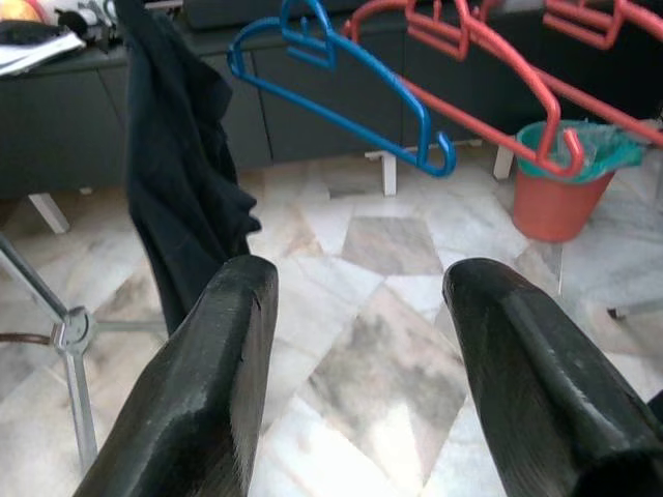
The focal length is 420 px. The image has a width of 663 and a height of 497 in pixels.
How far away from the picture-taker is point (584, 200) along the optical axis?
104.8cm

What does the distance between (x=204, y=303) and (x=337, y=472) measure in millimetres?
824

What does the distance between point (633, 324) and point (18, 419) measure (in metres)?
1.383

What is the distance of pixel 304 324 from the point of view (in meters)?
1.043

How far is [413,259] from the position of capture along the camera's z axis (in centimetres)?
117.5

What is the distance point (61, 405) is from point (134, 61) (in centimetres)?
89.5

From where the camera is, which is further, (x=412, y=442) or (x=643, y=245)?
(x=643, y=245)

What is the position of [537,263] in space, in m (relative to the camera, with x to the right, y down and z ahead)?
(0.538, 0.048, 1.116)

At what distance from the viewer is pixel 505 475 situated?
0.074 meters

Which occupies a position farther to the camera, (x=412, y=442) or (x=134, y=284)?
(x=134, y=284)

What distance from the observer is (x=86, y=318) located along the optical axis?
0.759 meters

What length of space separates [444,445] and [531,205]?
0.660 m

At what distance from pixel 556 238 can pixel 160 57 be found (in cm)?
110.3

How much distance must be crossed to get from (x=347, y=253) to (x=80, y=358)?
0.703 meters

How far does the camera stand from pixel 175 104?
37.2 cm

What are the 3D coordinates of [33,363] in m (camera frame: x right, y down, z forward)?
(-0.731, 0.289, 1.024)

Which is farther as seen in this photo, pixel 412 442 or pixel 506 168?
pixel 506 168

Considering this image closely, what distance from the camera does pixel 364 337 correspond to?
1.000 metres

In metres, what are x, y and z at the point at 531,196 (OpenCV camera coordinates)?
(0.516, -0.129, 1.099)

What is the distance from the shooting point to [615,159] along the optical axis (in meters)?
0.991

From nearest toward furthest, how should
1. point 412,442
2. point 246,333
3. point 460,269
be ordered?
point 246,333
point 460,269
point 412,442

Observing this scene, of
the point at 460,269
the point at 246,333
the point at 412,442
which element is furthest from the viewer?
the point at 412,442

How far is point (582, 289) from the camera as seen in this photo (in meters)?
1.037
